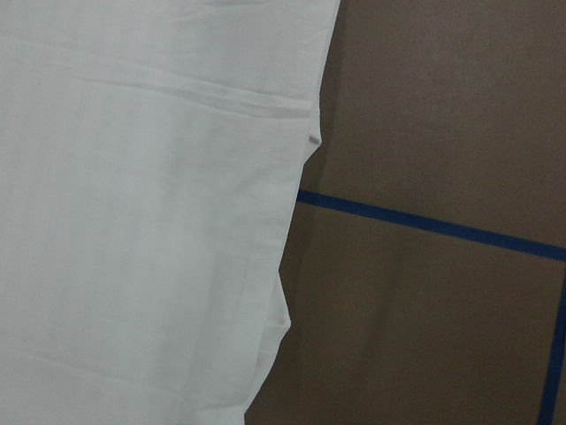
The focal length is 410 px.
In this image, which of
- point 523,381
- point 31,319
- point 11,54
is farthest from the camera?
point 11,54

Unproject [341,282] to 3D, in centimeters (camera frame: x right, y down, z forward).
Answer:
(4.4, 5.5, 31.4)

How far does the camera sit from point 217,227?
0.321 metres

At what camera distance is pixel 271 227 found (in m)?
0.318

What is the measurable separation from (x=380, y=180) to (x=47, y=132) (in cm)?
27.7

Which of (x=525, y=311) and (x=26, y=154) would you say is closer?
(x=525, y=311)

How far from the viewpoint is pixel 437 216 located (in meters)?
0.314

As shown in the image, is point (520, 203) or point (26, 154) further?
point (26, 154)

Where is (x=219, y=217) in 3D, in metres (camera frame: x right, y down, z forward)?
(-0.051, 0.005, 0.322)

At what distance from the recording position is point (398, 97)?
32.6 centimetres

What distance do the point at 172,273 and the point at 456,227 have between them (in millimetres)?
221

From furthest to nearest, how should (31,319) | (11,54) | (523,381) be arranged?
(11,54), (31,319), (523,381)

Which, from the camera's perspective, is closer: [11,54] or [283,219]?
[283,219]

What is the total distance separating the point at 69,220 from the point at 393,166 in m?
0.263

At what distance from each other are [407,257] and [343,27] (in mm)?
193

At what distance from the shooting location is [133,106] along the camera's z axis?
33.8cm

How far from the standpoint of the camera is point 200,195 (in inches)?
12.78

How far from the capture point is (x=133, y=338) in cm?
31.6

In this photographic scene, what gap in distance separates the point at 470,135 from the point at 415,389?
0.197 m

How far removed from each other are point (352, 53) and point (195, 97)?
13.4 cm

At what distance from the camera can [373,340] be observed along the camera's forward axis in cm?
30.7

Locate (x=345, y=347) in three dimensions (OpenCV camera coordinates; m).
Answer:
(0.046, 0.103, 0.309)

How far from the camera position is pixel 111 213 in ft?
1.079
